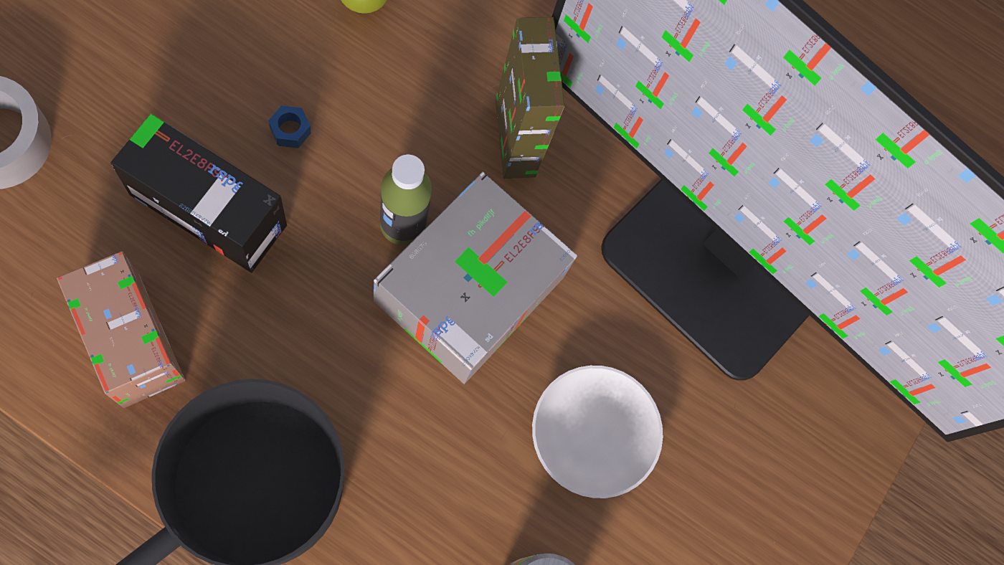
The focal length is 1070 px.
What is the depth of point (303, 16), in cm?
120.1
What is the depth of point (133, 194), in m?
1.11
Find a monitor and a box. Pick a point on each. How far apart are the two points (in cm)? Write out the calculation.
Monitor: pixel (796, 197), depth ≈ 95.4 cm
Box: pixel (472, 277), depth ≈ 105.3 cm
Difference in the image plane ≈ 30.0 cm
Depth difference = 105.3 - 95.4 = 9.9 cm
Distance = √(difference in the image plane² + depth difference²) = √(30.0² + 9.9²) = 31.6 cm
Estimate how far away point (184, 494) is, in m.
1.04
